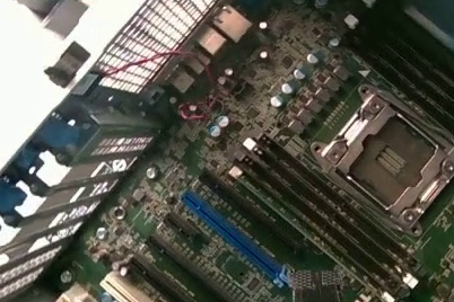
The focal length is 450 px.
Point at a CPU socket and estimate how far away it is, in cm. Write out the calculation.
Pixel: (390, 152)
Opposite edges: (347, 120), (438, 194)
Span in pixels = sqrt((438 - 347)^2 + (194 - 120)^2) = 117 px
Physical span ≈ 8.6 cm
Distance = focal length * physical span / span in pixels = 450 * 8.6 / 117 = 33.1 cm
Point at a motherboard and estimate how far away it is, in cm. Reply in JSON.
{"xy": [334, 147], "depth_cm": 32.8}
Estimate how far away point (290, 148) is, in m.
0.333
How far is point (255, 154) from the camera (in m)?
0.329
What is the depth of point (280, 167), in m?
0.331
